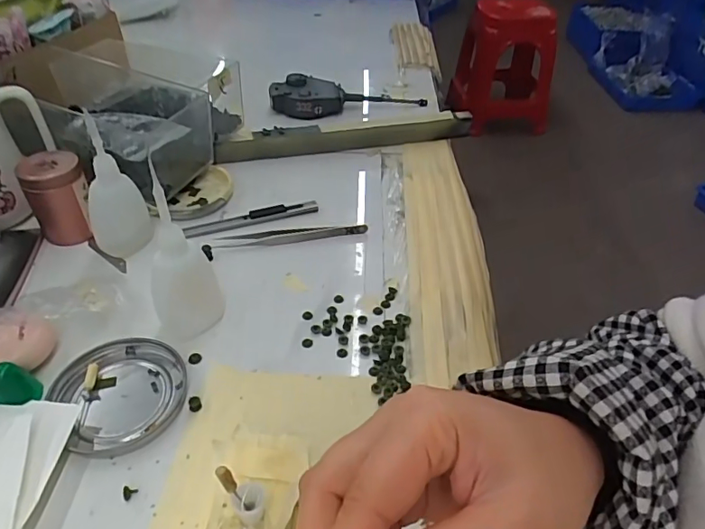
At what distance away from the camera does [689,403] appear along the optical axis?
0.28 m

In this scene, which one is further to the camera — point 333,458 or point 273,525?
point 273,525

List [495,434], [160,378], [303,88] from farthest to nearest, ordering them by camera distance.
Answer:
[303,88]
[160,378]
[495,434]

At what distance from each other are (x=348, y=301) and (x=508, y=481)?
0.22 m

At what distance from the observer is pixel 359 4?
1.07 metres

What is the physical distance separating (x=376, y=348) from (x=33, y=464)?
0.21m

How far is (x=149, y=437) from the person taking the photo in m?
0.29

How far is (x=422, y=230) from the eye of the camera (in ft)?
1.45

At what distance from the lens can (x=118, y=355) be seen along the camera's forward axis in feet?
1.10

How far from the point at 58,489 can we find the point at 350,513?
0.640ft

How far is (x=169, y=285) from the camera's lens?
1.059ft

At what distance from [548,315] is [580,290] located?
13.7cm

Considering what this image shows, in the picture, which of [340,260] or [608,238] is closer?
[340,260]

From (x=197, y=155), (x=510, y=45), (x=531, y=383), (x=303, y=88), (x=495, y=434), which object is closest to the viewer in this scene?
(x=495, y=434)

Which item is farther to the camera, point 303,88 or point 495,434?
point 303,88

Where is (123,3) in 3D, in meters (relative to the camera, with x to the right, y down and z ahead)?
(-0.391, -0.446, 0.868)

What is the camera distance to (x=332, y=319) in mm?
367

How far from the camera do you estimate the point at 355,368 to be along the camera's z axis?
13.25 inches

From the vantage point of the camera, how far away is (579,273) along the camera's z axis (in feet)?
5.39

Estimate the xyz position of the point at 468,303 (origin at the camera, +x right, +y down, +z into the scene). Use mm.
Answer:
(87, 29, 378)

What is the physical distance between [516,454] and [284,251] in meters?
0.28

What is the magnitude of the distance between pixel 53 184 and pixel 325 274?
0.22 m

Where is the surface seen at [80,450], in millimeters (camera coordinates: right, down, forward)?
(-153, 105, 286)
